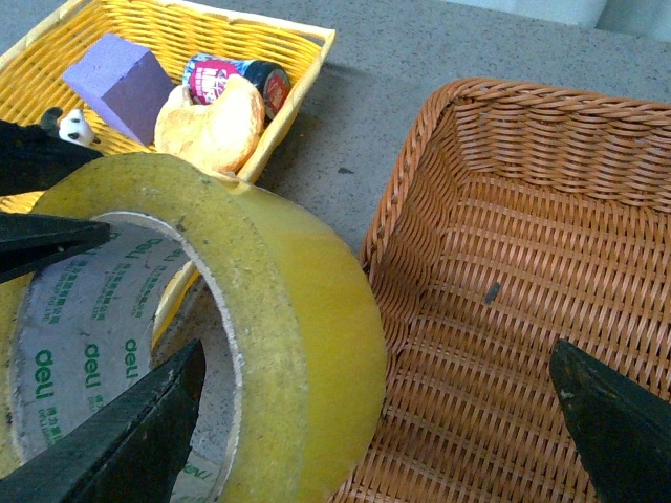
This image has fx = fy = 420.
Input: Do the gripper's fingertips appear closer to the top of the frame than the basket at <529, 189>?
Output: No.
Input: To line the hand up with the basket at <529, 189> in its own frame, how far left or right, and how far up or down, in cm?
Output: Go 12.8cm right and 3.5cm down.
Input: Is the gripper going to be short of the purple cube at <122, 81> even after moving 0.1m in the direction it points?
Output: yes
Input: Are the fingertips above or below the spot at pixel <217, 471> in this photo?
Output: The fingertips appear above the spot at pixel <217, 471> in the photo.
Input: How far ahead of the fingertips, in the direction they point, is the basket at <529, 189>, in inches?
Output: Close to 8.0in.
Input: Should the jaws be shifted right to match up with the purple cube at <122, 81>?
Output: no
